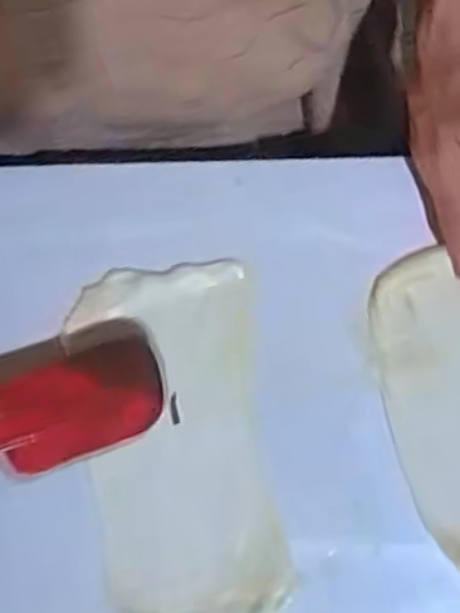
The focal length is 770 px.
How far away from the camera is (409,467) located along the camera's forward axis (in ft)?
1.167

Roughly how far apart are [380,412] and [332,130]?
0.226m

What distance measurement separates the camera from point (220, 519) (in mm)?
364

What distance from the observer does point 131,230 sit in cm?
38.9

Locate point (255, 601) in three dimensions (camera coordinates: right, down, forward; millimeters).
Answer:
(12, 125, 350)

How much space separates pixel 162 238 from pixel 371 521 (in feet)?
0.544

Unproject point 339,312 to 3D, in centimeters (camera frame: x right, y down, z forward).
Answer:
(5.3, 0.2, 37.1)

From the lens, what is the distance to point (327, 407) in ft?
1.214

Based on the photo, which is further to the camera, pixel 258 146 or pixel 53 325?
pixel 258 146

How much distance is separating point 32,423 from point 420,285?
185mm

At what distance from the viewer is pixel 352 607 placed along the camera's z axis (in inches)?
13.88

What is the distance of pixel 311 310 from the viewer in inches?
14.79

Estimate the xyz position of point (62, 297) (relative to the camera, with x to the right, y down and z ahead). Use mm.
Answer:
(-82, -6, 385)

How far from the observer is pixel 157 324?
1.243 feet

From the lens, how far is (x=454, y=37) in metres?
0.362

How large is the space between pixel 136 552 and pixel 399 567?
0.117 m

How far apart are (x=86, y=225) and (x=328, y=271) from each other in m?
0.125

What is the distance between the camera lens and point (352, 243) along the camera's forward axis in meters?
0.371

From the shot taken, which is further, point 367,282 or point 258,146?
point 258,146

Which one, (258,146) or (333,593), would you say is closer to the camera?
(333,593)

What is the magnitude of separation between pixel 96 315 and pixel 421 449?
166 millimetres
